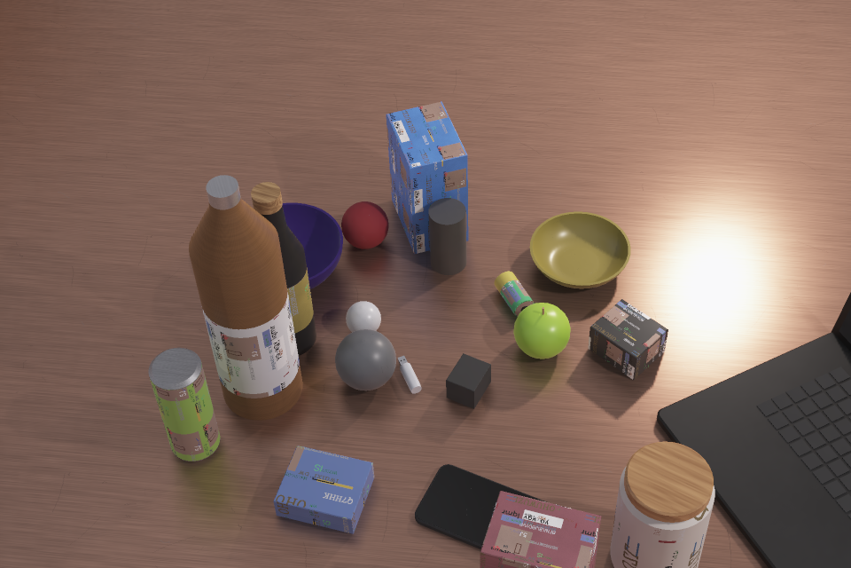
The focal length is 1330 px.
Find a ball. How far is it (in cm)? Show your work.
Location: (364, 224)
Opposite edges: (348, 208), (381, 241)
Span in the image = √((381 - 348)² + (241 - 208)²) = 47 px
True span ≈ 5.5 cm
Depth = focal length × true span / span in the image = 1330 × 5.5 / 47 = 155.6 cm
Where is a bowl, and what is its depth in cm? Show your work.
Location: (580, 249)
Opposite edges: (530, 249), (630, 249)
Span in the image = 630 - 530 = 100 px
True span ≈ 11.7 cm
Depth = focal length × true span / span in the image = 1330 × 11.7 / 100 = 155.6 cm
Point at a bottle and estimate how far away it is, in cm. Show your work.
Location: (245, 304)
Opposite edges: (201, 306), (286, 288)
Span in the image = √((286 - 201)² + (306 - 288)²) = 87 px
True span ≈ 8.6 cm
Depth = focal length × true span / span in the image = 1330 × 8.6 / 87 = 131.5 cm
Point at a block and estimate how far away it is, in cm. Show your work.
Location: (468, 381)
Opposite edges: (459, 402), (477, 358)
Span in the image = √((477 - 459)² + (402 - 358)²) = 48 px
True span ≈ 5.1 cm
Depth = focal length × true span / span in the image = 1330 × 5.1 / 48 = 141.3 cm
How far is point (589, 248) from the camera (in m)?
1.590
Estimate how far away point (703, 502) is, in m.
1.194
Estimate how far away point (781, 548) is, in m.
1.308
